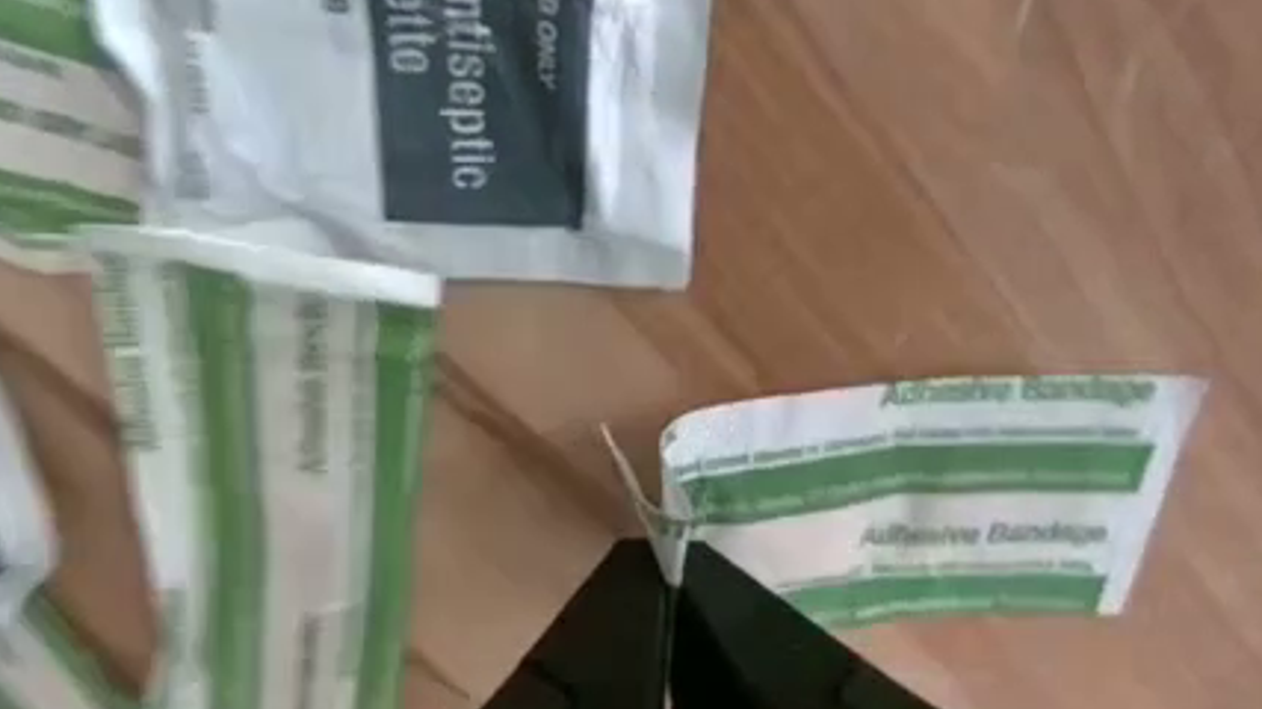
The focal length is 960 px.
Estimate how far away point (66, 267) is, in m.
0.104
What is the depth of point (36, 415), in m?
0.116
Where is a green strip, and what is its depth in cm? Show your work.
Position in the image: (805, 485)
Edges: (690, 494), (1147, 459)
Apparent size = sqrt((1147 - 690)**2 + (494 - 459)**2) = 458 px
Physical size ~ 5.3 cm
Distance from the camera = focal length * physical size / apparent size = 960 * 5.3 / 458 = 11.1 cm
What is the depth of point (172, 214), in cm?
10.0
